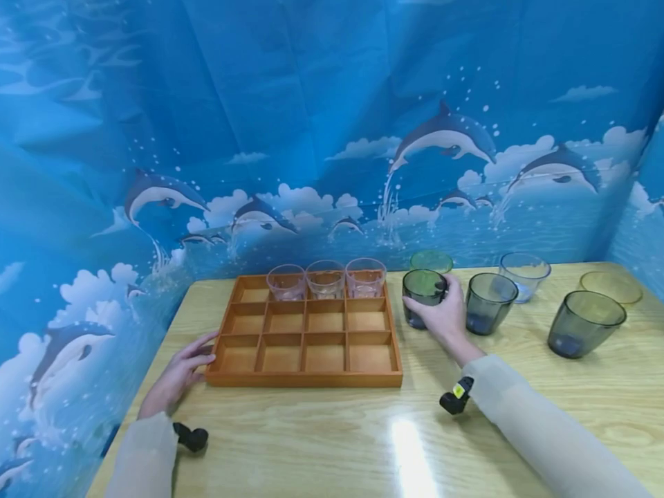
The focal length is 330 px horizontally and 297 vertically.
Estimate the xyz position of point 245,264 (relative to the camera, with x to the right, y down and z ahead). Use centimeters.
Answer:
(-21.5, 4.3, 79.7)

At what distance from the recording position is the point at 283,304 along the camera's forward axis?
0.702m

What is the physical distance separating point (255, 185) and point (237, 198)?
2.12 inches

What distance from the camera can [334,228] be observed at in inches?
28.89

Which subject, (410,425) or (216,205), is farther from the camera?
(216,205)

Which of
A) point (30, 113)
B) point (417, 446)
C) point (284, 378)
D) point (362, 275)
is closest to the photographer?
point (30, 113)

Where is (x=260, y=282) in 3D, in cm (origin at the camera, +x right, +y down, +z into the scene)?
(-17.4, 9.1, 78.4)

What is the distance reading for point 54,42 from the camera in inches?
16.57

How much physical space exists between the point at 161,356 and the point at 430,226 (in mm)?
644

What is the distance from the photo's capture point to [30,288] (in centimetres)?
39.0

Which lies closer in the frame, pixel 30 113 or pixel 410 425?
pixel 30 113

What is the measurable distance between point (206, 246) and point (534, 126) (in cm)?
71.9

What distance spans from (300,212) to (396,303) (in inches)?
11.70

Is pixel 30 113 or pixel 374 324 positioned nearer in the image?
pixel 30 113

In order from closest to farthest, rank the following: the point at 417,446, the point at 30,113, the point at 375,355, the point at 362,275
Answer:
the point at 30,113
the point at 417,446
the point at 375,355
the point at 362,275

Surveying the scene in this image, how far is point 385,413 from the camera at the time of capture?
54.1cm

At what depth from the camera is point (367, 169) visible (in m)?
0.630

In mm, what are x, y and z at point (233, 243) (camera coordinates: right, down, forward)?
(-233, -15, 758)

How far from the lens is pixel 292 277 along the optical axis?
756 mm

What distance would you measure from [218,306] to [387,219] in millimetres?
442

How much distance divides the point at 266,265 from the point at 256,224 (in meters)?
0.131

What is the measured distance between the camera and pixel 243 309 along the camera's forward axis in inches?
28.26

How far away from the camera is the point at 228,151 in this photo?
2.060 ft
